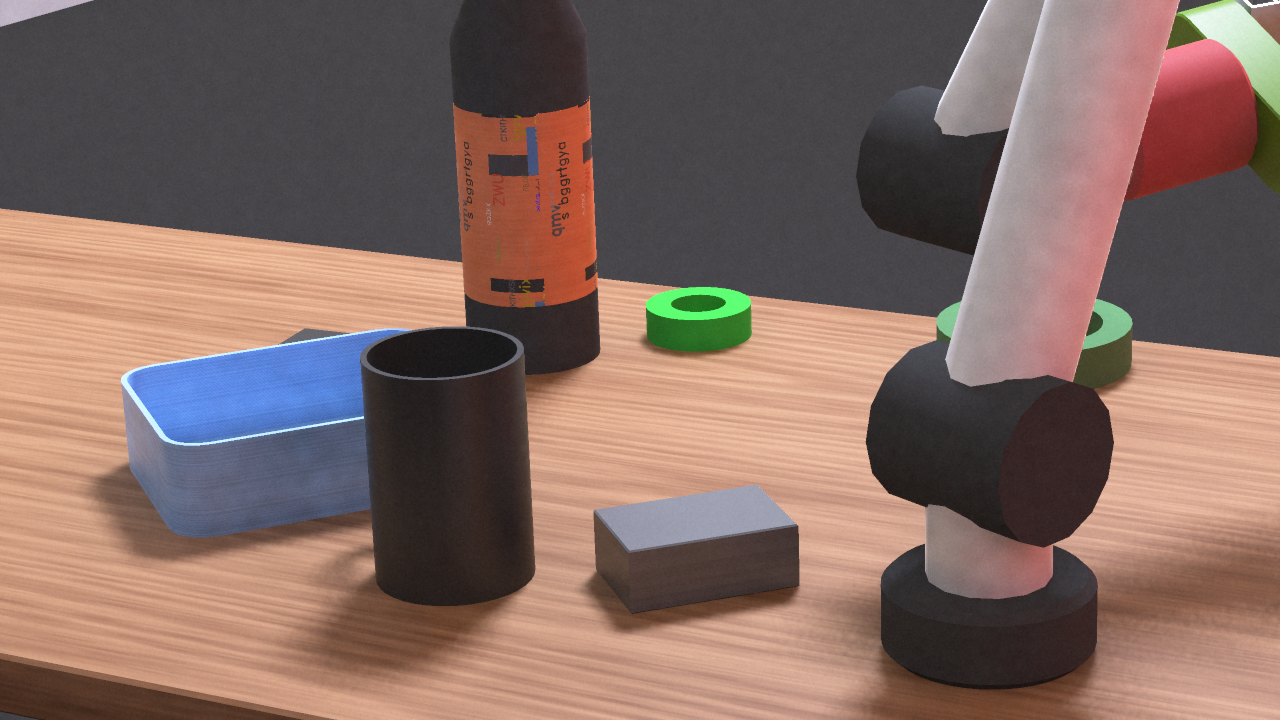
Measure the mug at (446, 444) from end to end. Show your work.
True size ≈ 13.3 cm
Edge pixels: (440, 327), (456, 605)
Size in pixels = sqrt((456 - 440)^2 + (605 - 327)^2) = 278 px
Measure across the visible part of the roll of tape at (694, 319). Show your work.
True size ≈ 6.0 cm
Edge pixels: (646, 319), (750, 319)
Size in pixels = 750 - 646 = 104 px
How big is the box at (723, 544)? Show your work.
True size ≈ 9.6 cm
Edge pixels: (596, 564), (798, 533)
Size in pixels = sqrt((798 - 596)^2 + (564 - 533)^2) = 204 px
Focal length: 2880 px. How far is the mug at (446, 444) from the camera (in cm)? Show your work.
Depth = focal length * true size / size in pixels = 2880 * 13.3 / 278 = 137.8 cm
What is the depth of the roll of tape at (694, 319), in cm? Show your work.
Depth = focal length * true size / size in pixels = 2880 * 6.0 / 104 = 166.2 cm
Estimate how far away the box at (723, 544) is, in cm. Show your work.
Depth = focal length * true size / size in pixels = 2880 * 9.6 / 204 = 135.5 cm
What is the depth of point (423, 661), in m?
1.266
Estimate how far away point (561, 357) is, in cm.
161.8
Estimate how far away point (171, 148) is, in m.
4.822
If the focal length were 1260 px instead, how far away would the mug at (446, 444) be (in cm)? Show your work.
Depth = focal length * true size / size in pixels = 1260 * 13.3 / 278 = 60.3 cm
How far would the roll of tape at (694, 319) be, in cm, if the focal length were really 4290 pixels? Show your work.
Depth = focal length * true size / size in pixels = 4290 * 6.0 / 104 = 247.5 cm
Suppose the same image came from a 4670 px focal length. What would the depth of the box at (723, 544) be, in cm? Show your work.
Depth = focal length * true size / size in pixels = 4670 * 9.6 / 204 = 219.8 cm
